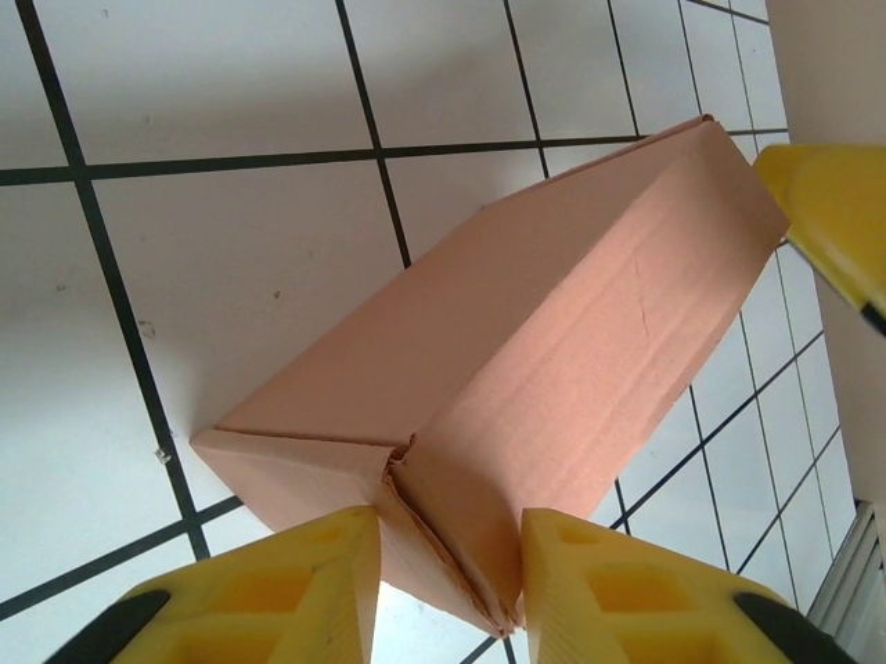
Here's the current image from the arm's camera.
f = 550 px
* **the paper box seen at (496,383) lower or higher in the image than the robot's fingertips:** higher
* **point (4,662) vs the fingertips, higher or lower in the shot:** lower
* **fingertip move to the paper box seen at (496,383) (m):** right by 0.01; up by 0.02; forward by 0.02
